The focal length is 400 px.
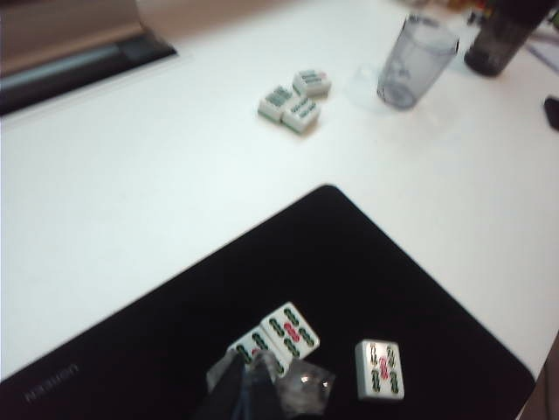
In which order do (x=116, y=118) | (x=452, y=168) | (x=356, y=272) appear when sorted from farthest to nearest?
(x=452, y=168) > (x=116, y=118) > (x=356, y=272)

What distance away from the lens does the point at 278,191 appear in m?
0.44

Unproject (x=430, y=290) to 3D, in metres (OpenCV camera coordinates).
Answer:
(0.146, 0.081, 0.405)

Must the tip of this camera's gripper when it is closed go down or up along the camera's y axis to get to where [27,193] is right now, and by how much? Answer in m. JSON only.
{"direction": "up", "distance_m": 0.054}

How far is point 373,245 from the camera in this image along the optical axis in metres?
0.42

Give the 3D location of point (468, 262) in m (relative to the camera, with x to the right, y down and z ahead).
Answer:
(0.201, 0.057, 0.441)

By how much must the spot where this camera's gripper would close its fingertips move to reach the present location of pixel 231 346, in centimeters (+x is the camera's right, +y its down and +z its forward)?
(-3.4, 6.8, 21.6)

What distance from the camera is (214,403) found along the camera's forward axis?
0.260 ft

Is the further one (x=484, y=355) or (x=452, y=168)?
(x=452, y=168)

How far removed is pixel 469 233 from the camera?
468mm

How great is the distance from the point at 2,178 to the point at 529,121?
71.8 centimetres

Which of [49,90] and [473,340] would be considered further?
[49,90]

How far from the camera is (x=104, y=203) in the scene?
15.20 inches

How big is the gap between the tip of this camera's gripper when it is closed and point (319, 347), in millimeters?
266

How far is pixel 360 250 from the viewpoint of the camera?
1.365 feet

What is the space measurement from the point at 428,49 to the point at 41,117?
0.46 meters

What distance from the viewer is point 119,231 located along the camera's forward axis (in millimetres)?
372

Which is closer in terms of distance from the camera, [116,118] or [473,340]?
[473,340]

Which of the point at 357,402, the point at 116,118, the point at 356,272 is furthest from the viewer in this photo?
the point at 116,118

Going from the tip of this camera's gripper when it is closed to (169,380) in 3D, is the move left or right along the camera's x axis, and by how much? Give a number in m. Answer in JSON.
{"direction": "left", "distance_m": 0.081}

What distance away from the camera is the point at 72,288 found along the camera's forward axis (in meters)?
0.33

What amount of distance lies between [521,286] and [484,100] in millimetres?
339

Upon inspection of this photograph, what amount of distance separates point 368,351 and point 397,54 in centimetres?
38.7

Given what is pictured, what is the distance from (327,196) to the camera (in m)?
0.45

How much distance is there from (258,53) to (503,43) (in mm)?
395

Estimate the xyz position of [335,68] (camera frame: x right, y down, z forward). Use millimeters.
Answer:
(75, -217, 607)

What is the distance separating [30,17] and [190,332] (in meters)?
0.41
